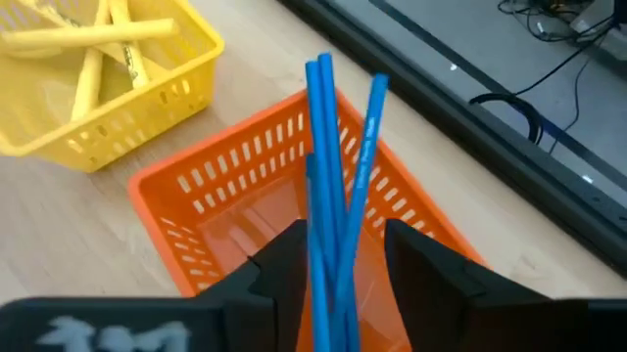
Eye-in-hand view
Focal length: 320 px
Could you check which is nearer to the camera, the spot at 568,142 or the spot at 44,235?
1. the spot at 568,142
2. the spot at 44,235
2
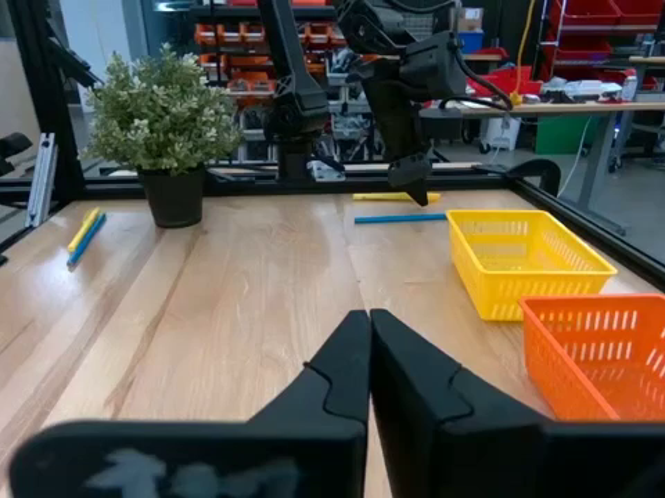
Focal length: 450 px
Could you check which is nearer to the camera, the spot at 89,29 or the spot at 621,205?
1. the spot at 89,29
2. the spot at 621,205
2
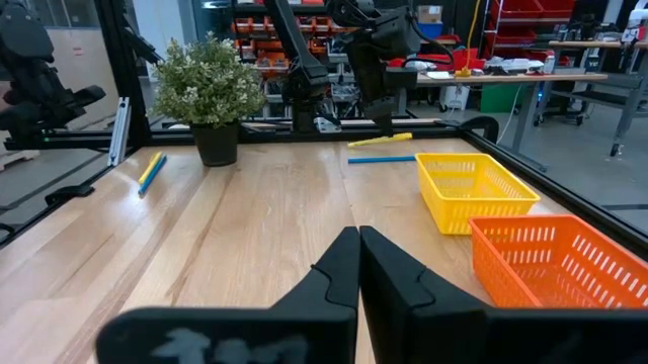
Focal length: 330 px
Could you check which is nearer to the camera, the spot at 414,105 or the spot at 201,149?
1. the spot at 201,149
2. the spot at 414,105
1
